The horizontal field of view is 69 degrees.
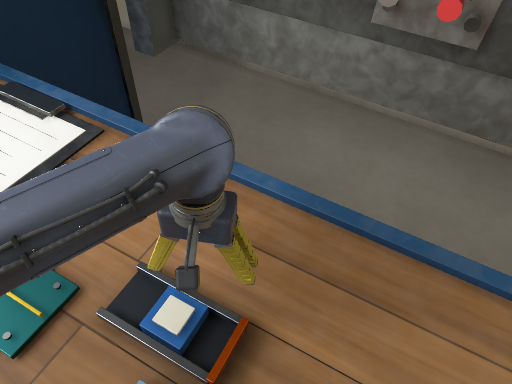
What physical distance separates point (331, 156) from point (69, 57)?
143.9 cm

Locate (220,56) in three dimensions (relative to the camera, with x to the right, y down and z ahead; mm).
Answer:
(-275, -1049, 2867)

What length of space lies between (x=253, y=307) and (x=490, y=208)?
1847 mm

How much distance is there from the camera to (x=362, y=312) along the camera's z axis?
664mm

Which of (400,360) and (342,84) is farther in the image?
(342,84)

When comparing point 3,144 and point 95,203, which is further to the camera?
point 3,144

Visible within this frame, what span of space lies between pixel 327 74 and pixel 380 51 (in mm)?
186

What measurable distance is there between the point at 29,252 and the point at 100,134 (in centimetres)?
71.3

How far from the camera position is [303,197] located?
2.655 feet

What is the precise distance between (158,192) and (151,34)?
1.15 meters

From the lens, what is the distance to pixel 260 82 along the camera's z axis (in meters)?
2.69

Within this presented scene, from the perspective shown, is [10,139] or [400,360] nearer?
[400,360]

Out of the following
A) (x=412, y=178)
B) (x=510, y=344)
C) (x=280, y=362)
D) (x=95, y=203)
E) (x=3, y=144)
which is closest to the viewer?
(x=95, y=203)

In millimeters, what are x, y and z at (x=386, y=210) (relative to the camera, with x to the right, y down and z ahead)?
(687, 97, 1951)

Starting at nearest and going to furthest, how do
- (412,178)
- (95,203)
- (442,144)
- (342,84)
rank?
(95,203) < (342,84) < (412,178) < (442,144)

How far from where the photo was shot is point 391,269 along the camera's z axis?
0.73 meters

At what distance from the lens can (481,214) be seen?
196.6 centimetres

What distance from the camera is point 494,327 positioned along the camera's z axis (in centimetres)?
65.8

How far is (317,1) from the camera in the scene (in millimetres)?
1063

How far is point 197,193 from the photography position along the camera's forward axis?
37.2cm

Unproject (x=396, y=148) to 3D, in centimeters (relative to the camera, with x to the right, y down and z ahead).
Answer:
(86.7, -26.8, 228.6)

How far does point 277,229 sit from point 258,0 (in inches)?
30.21

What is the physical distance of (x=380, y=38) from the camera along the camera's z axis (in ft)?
3.43
